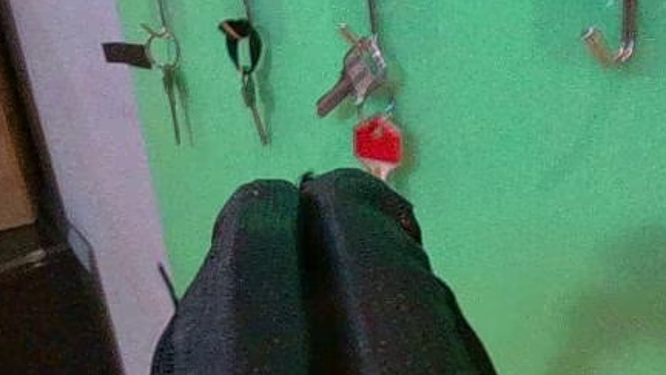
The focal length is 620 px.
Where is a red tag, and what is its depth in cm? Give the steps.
Position in the image: (376, 135)
Endpoints: (358, 124), (398, 164)
Size in pixels = sqrt((398 - 358)^2 + (164 - 124)^2) = 57 px
Actual size: about 2.1 cm
Distance = focal length * actual size / size in pixels = 620 * 2.1 / 57 = 22.8 cm
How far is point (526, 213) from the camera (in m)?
0.179
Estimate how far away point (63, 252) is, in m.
0.810
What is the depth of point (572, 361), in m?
0.177
